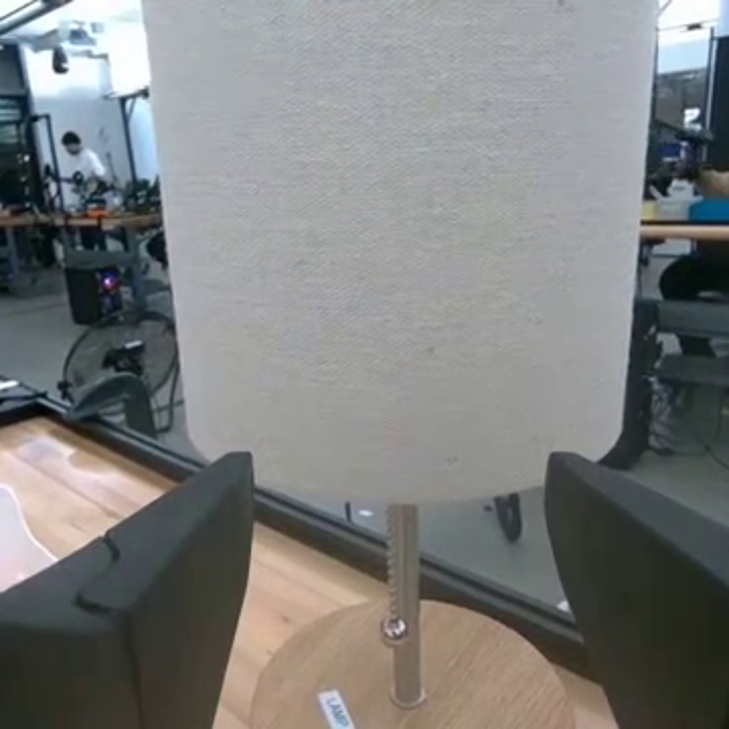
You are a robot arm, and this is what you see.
1. I need the distance between the fingertips and the lamp at [403, 138]. [mm]
100 mm.
